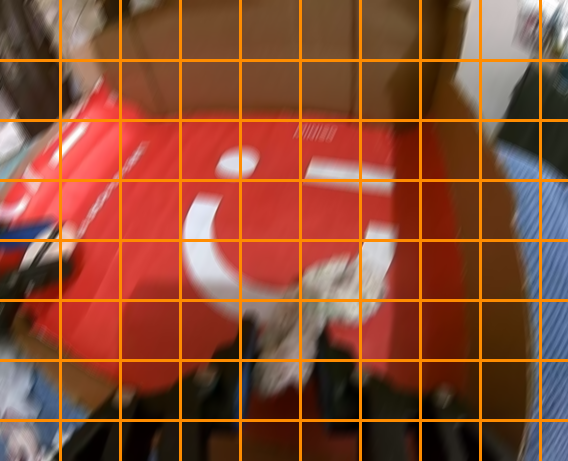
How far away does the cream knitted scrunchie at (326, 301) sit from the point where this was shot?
About 4.1 inches
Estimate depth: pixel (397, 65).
About 6.9 inches
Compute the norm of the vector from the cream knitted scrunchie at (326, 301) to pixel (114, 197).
About 7.8 inches
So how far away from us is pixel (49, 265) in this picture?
About 5.0 inches
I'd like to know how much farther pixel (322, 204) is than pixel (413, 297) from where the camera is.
About 2.1 inches
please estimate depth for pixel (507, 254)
About 2.9 inches
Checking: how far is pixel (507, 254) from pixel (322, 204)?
About 4.8 inches
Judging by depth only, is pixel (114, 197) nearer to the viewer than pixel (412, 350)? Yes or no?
No
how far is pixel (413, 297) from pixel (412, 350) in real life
About 1.1 inches
